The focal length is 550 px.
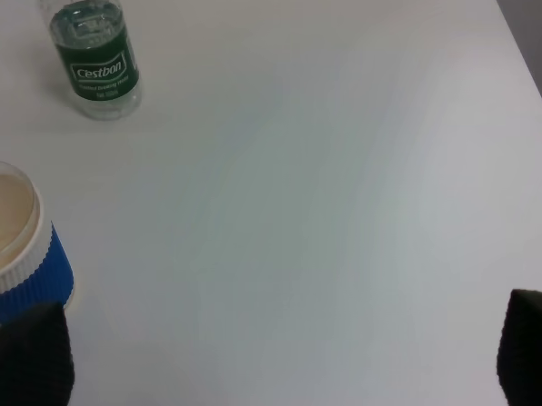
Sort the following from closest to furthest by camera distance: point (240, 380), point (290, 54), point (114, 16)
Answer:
point (240, 380)
point (114, 16)
point (290, 54)

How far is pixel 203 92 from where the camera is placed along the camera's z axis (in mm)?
483

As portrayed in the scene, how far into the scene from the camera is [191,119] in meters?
0.46

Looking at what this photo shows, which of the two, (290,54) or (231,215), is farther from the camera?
(290,54)

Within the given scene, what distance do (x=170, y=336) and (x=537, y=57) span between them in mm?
562

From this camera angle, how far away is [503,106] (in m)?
0.49

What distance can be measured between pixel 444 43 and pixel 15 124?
396 mm

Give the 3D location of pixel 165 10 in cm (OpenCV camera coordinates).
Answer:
(-10.4, -19.0, 55.3)

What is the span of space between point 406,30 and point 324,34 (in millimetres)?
84

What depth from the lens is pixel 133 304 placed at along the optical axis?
1.155 ft

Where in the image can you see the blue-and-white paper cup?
(18,254)

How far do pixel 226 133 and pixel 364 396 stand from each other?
0.23 meters

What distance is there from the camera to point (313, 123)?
1.533 feet

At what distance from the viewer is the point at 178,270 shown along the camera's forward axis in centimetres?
37.0

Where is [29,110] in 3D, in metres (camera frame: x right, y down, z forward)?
(-0.195, -0.075, 0.454)

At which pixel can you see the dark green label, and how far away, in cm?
(95,53), 41.2 cm

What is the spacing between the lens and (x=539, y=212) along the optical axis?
16.58 inches

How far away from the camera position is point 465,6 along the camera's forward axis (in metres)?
0.59

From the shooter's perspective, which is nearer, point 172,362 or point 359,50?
point 172,362
